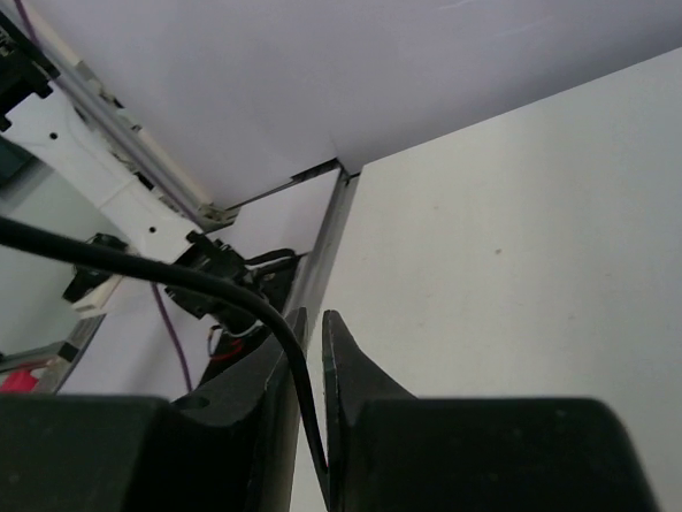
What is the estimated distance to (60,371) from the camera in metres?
0.796

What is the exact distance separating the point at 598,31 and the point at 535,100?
10.2cm

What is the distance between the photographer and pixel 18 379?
84.9 cm

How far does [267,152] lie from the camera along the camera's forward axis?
2.550ft

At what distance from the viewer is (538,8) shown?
53.5cm

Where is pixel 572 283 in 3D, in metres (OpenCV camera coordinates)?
(0.192, 0.023, 0.375)

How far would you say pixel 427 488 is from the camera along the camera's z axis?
3.3 cm

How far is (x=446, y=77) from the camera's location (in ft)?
2.029

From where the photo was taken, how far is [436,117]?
665 mm

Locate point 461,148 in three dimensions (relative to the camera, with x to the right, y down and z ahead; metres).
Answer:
(0.158, -0.140, 0.597)

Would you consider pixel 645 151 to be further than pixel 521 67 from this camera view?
No

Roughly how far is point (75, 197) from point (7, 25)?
228.2 cm

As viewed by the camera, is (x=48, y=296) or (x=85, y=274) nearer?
(x=85, y=274)

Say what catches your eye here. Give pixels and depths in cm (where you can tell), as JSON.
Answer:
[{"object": "thin cable", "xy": [138, 262]}, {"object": "metal rail", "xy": [324, 234], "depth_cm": 65.6}]

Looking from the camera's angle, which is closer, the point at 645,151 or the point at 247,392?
the point at 247,392

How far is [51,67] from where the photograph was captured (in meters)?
0.416

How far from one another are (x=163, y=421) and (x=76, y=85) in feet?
2.571

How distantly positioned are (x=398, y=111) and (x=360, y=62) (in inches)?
3.49
